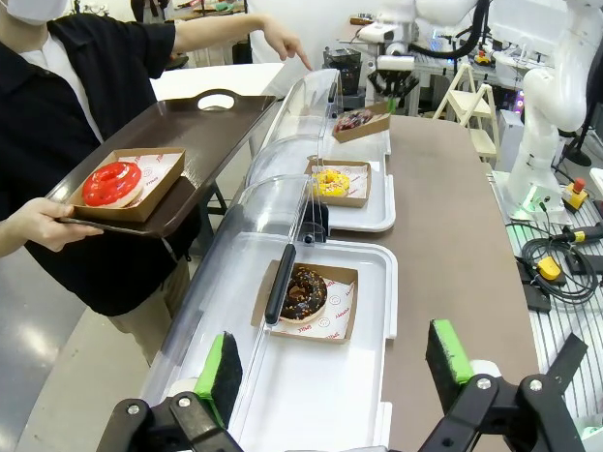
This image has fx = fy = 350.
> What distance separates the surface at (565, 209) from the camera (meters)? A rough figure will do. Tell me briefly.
0.87 m, roughly.
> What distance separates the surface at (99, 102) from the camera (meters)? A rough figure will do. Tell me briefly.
0.52 m, roughly.
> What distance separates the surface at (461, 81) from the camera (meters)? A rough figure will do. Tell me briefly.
1.81 m, roughly.
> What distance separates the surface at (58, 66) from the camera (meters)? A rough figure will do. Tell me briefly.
0.44 m, roughly.
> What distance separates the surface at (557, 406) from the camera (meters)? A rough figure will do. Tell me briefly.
0.07 m, roughly.
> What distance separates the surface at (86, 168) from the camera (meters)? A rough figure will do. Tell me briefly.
0.45 m, roughly.
